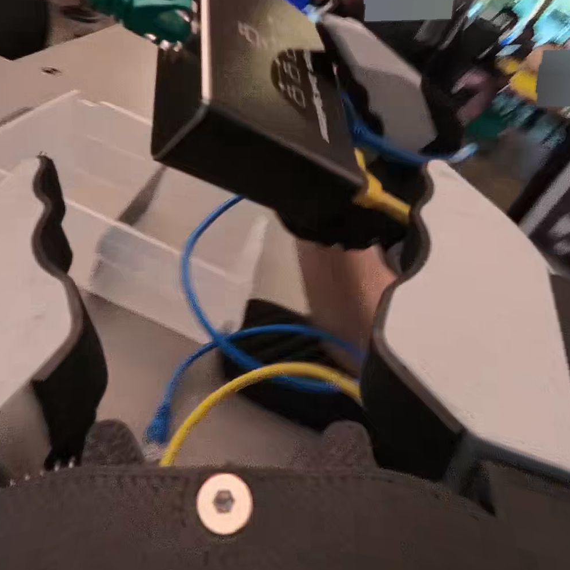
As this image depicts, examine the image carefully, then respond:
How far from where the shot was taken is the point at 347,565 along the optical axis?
5.4cm

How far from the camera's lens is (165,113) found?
11.8 cm

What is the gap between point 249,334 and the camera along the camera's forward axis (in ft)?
1.59

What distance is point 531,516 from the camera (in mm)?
63

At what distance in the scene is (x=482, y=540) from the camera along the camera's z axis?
2.23 inches

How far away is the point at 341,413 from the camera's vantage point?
481 mm

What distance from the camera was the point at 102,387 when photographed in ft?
0.27

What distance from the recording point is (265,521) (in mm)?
55

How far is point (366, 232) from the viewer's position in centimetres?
26.1
